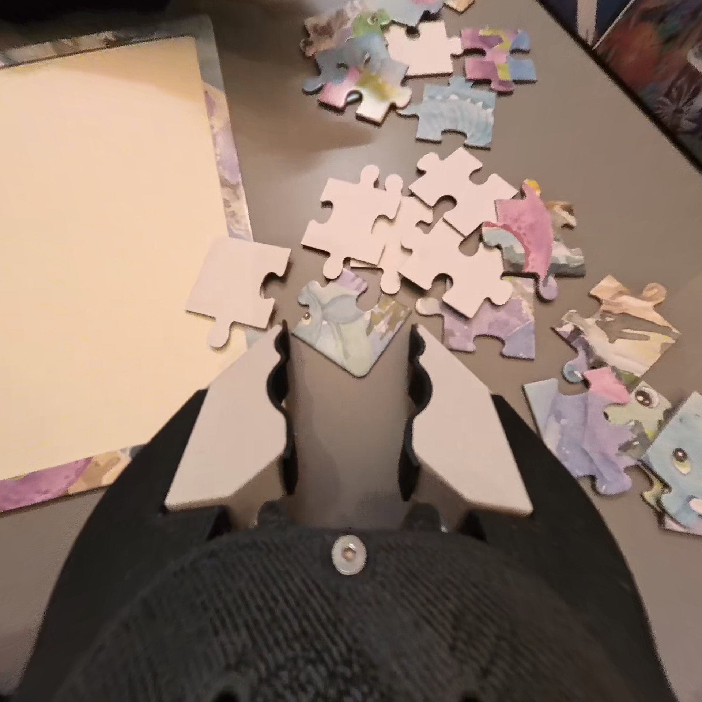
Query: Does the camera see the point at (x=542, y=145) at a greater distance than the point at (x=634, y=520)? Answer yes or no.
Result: yes
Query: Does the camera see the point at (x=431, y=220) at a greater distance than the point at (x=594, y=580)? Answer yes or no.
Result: yes
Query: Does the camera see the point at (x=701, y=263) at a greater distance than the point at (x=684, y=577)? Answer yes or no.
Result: yes
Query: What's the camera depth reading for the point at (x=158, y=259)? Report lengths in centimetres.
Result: 16.6 centimeters
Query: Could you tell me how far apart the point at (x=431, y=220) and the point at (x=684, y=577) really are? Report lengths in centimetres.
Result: 20.2 centimeters
